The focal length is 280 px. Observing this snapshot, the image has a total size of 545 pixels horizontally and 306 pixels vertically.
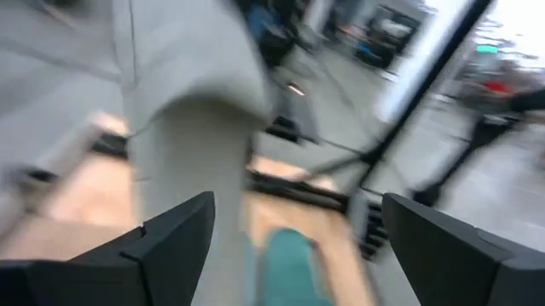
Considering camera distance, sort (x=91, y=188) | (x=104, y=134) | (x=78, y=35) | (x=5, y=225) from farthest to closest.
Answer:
1. (x=78, y=35)
2. (x=104, y=134)
3. (x=91, y=188)
4. (x=5, y=225)

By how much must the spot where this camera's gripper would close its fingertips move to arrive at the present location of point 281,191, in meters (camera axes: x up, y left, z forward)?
(-0.086, -0.009, 0.695)

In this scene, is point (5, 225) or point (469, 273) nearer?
point (469, 273)

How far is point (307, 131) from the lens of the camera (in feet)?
3.513

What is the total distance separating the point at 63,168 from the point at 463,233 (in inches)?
28.93

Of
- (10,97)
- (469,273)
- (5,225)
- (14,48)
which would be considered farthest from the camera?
(14,48)

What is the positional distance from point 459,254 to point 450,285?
1.0 cm

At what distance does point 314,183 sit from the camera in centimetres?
86.0

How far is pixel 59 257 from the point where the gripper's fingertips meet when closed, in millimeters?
354

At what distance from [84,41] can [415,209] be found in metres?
3.687

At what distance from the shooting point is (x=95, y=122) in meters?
0.737

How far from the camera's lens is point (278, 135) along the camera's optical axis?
3.394 ft

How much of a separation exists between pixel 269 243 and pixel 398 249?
0.349 m

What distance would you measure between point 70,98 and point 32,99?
0.727 feet

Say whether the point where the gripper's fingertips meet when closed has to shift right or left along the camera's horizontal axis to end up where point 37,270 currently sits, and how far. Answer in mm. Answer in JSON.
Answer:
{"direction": "left", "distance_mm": 41}

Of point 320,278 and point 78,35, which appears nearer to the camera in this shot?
point 320,278

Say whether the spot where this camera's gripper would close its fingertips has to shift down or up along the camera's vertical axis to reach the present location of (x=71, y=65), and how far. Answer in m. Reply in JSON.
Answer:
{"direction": "up", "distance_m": 0.827}

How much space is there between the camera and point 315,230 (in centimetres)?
74.7

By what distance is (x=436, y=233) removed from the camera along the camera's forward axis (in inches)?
2.98

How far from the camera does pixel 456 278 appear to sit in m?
0.070

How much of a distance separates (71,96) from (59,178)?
1.969 metres

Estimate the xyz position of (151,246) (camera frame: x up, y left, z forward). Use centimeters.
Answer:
(-2.1, 2.9, 6.4)

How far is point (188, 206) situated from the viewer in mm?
90

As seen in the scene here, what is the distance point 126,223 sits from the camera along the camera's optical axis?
0.554 meters

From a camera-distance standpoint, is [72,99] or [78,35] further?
[78,35]

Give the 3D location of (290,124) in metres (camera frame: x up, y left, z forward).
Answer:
(0.118, -0.060, 1.047)

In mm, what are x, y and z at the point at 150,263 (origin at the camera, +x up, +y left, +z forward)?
(-24, 28, 62)
